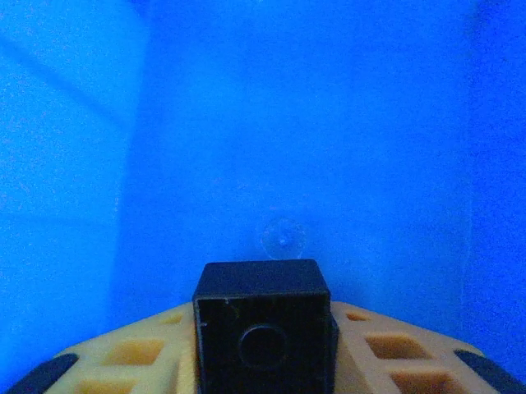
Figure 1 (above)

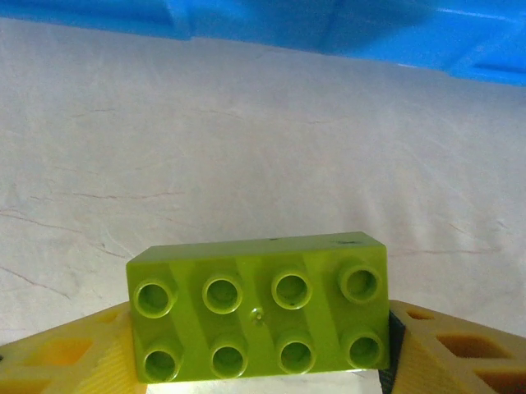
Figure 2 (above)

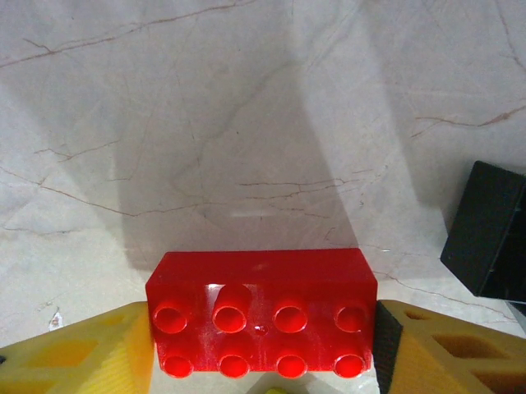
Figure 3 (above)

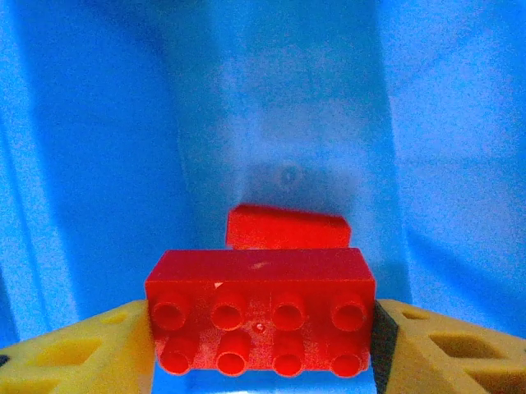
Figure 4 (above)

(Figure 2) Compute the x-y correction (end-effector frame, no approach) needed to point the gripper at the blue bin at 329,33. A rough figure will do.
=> 2 centimeters right and 7 centimeters up should do it.
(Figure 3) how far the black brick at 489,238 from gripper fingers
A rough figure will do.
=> The black brick at 489,238 is 6 centimeters away.
